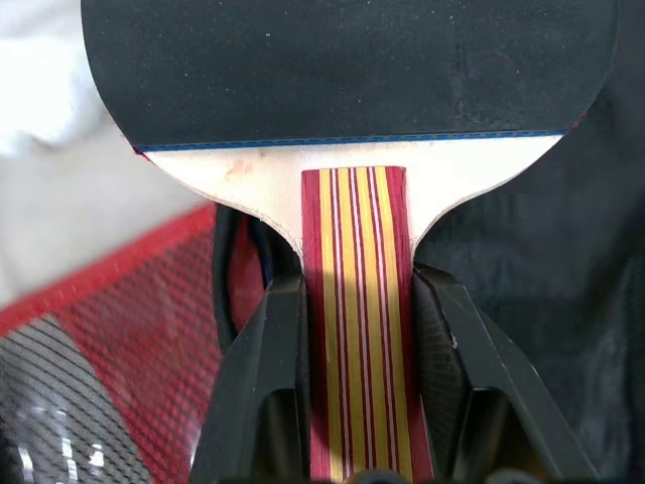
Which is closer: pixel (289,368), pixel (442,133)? Pixel (289,368), by the look of it.
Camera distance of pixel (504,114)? Its depth is about 10.3 cm.
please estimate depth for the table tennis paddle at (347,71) It's 10.2 cm away.
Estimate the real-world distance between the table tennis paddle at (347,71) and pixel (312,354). That's roughly 7.1 cm.
